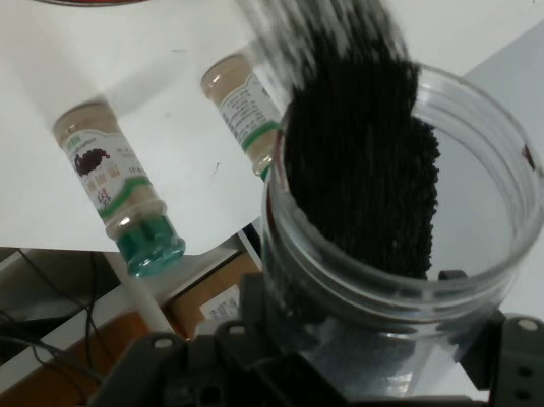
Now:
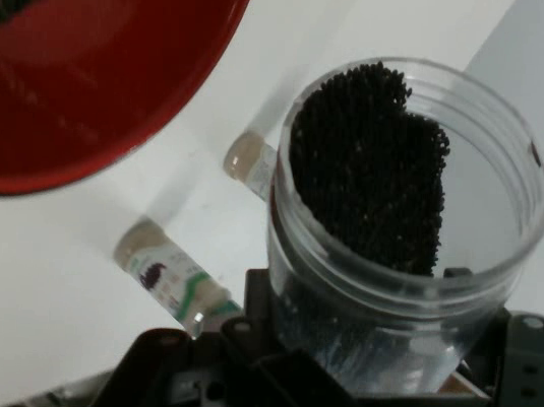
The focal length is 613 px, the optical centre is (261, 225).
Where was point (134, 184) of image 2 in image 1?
[106, 55]
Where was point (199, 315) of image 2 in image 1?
[127, 219]
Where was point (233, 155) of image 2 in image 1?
[215, 73]
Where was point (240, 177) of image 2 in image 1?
[215, 98]
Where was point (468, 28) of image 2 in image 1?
[467, 49]
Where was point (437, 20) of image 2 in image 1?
[447, 26]
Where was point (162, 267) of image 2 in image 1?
[104, 156]
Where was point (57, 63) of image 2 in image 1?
out of view
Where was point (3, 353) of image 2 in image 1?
out of view
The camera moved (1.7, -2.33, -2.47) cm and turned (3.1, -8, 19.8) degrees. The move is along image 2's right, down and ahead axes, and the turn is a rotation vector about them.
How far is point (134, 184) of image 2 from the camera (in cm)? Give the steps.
Same point in image 1: (106, 55)
Lens distortion: small
Without the rotation = (106, 55) rotated by (-3.1, 8, -19.8) degrees = (154, 140)
Shift in y = 140 - 184 = -44 px
Pixels from centre = 140 - 225 = -85 px
Depth = (focal length * move down - pixels from centre * move ahead) / shift = (613 * (-2.33) - (-85) * (-2.47)) / (-44) = (-1428.29 - 209.95) / (-44) = -1638.24 / (-44) = 37.2 cm
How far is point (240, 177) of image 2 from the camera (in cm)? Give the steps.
Same point in image 1: (215, 98)
Lens distortion: small
Without the rotation = (215, 98) rotated by (-3.1, 8, -19.8) degrees = (265, 140)
Shift in y = 140 - 177 = -37 px
Pixels from centre = 140 - 225 = -85 px
Depth = (focal length * move down - pixels from centre * move ahead) / shift = (613 * (-2.33) - (-85) * (-2.47)) / (-37) = (-1428.29 - 209.95) / (-37) = -1638.24 / (-37) = 44.3 cm
